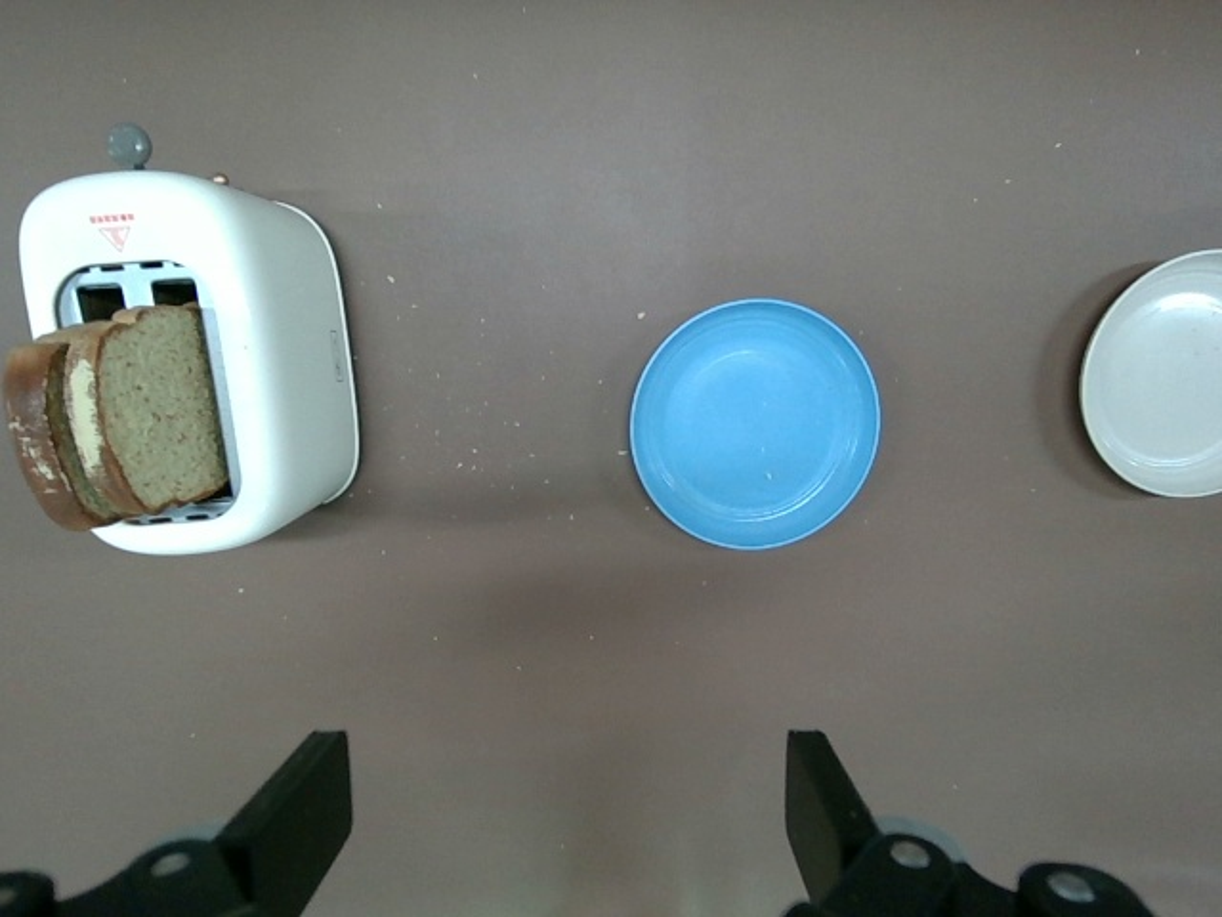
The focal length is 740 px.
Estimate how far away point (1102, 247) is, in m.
0.588
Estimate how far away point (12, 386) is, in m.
0.353
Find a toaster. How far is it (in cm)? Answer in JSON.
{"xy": [138, 237], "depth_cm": 40.8}
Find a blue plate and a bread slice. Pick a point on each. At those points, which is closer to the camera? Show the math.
Blue plate: pixel (757, 400), depth ≈ 59.6 cm
Bread slice: pixel (138, 390), depth ≈ 38.1 cm
Depths: 38.1 < 59.6
Closer to the camera: bread slice
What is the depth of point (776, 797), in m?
0.672
